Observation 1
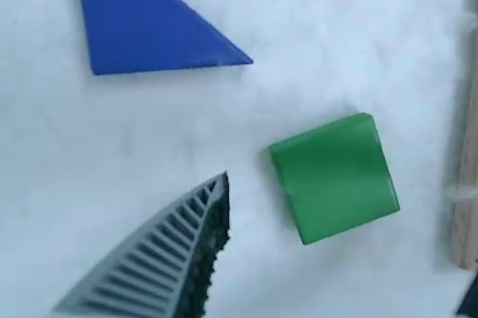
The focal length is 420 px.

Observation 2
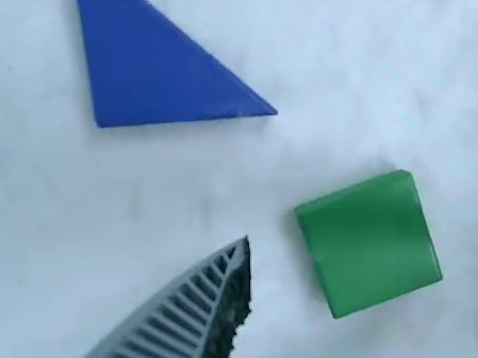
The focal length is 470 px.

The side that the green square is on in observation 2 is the right.
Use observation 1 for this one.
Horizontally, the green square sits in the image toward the right.
